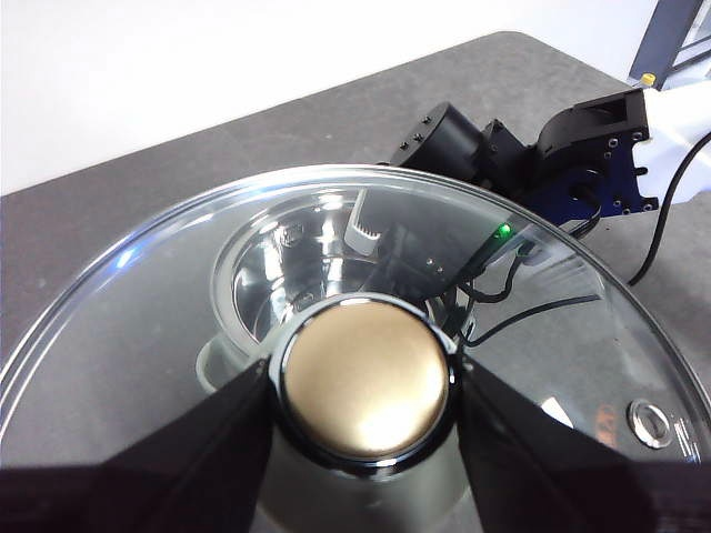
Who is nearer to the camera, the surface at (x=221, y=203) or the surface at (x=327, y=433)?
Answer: surface at (x=327, y=433)
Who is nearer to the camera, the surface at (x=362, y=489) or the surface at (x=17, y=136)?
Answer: surface at (x=362, y=489)
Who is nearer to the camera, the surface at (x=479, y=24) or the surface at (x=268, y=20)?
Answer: surface at (x=268, y=20)
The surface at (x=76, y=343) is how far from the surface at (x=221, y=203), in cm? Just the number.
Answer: 6.8
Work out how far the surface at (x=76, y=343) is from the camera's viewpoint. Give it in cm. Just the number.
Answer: 16.4
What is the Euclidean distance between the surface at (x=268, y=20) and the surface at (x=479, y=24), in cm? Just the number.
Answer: 49.2
